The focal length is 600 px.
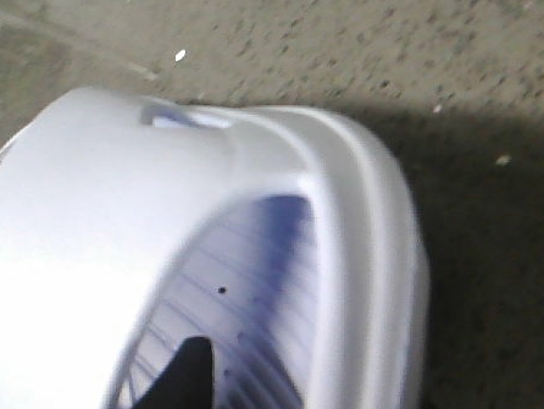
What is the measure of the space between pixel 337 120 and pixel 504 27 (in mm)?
79

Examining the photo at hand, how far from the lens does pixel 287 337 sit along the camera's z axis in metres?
0.111

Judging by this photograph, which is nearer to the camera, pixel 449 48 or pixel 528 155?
pixel 528 155

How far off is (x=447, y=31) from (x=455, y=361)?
0.101 meters

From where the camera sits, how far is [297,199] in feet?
0.396

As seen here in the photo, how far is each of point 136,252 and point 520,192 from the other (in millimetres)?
100

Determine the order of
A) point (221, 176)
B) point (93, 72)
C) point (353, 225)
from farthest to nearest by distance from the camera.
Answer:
point (93, 72), point (221, 176), point (353, 225)

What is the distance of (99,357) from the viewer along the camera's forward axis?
0.117 m

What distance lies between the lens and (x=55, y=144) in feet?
0.494

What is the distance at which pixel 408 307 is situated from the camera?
0.282 feet

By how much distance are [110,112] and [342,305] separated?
9.6 centimetres

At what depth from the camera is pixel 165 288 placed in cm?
11.9

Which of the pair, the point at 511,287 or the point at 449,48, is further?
the point at 449,48

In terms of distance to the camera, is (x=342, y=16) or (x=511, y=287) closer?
(x=511, y=287)

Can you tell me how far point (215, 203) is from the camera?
11.6cm

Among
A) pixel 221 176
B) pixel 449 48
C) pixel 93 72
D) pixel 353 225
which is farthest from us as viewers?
pixel 93 72

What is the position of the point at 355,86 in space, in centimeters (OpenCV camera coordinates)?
(3.0, -4.2, 21.5)

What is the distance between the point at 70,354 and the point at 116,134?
0.052 metres

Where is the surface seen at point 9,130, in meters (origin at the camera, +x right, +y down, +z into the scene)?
(-0.248, -0.070, 0.568)

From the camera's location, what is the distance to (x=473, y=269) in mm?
162

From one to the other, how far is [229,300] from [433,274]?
6.9cm

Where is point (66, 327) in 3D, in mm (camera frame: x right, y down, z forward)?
(-43, 26, 125)

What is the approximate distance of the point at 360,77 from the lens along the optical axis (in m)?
0.215
